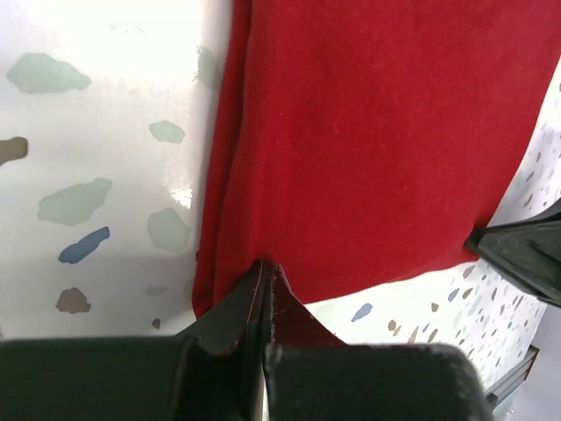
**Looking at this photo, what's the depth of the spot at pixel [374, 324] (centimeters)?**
Roughly 23.9 centimeters

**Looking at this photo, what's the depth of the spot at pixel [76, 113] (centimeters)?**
Roughly 9.5 centimeters

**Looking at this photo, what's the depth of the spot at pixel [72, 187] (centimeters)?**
Roughly 10.0 centimeters

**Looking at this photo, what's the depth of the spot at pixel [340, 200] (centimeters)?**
Roughly 16.1 centimeters

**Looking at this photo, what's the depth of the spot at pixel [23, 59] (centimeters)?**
Roughly 8.4 centimeters

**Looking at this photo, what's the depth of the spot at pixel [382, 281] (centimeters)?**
Roughly 20.7 centimeters

